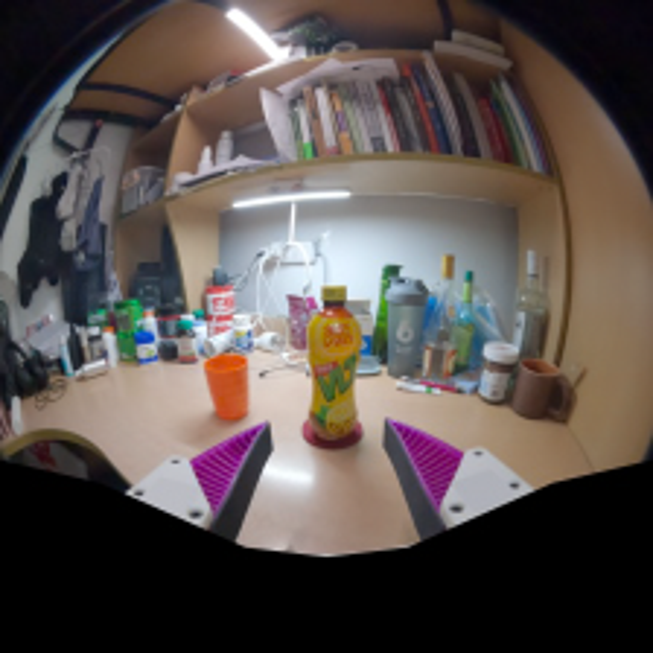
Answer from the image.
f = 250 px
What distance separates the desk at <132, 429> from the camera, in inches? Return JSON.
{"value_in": 11.6}
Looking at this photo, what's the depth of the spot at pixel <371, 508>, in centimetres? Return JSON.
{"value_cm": 21.7}
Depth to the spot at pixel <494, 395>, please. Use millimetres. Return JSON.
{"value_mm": 406}
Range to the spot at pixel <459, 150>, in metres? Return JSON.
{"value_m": 0.347}
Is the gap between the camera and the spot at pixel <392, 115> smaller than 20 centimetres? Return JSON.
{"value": false}
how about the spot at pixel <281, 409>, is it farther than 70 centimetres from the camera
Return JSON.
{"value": false}
